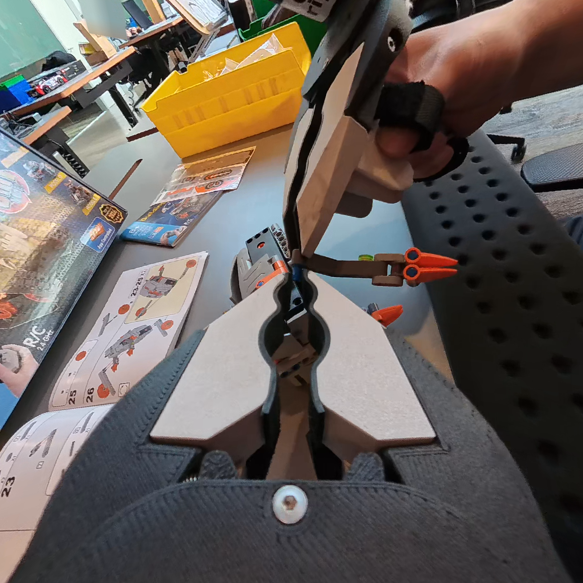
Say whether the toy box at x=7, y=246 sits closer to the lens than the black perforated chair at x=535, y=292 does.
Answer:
no
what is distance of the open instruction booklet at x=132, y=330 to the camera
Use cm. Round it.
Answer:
31 cm
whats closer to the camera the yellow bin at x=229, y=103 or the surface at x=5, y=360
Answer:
the surface at x=5, y=360
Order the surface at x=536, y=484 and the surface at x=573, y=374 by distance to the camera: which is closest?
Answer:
the surface at x=536, y=484
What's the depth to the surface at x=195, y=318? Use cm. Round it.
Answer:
30 cm
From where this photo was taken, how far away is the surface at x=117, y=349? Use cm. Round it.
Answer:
29 cm
